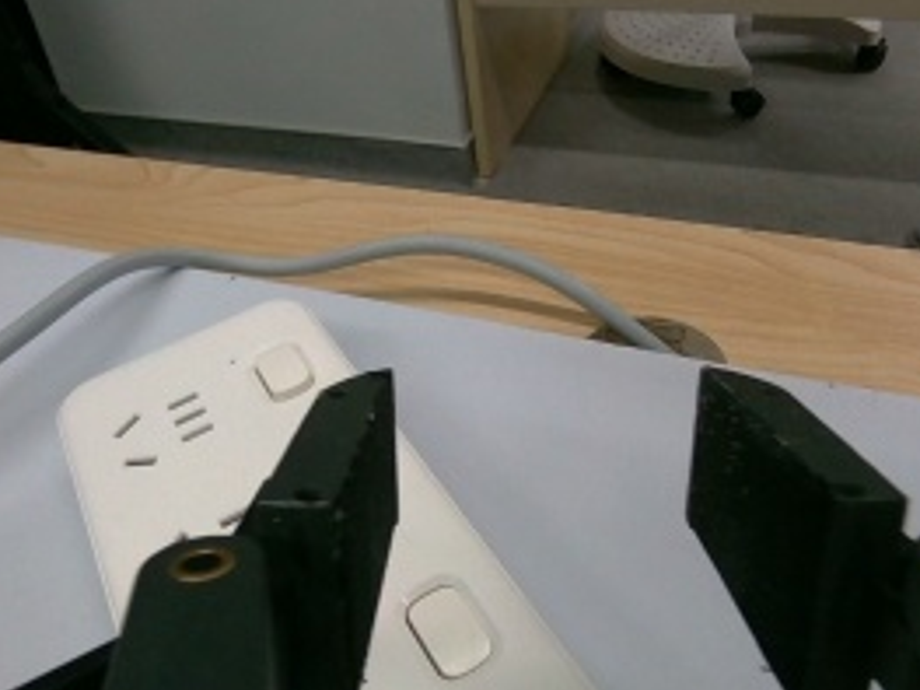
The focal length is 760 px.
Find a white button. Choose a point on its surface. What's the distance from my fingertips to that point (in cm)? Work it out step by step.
Where the fingertips would meet: pixel (541, 425), depth ~ 11.2 cm
White button: pixel (442, 618), depth ~ 14.2 cm
Ahead = object depth - fingertip depth = 14.2 - 11.2 = 3.0 cm
Right of the fingertips ~ -1.6 cm
Down from the fingertips ~ 3.8 cm
Total distance = sqrt(ahead**2 + right**2 + down**2) = sqrt(3.0**2 + (-1.6)**2 + 3.8**2) = 5.1 cm
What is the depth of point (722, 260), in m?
0.292
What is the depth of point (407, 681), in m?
0.134
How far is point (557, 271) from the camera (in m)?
0.268
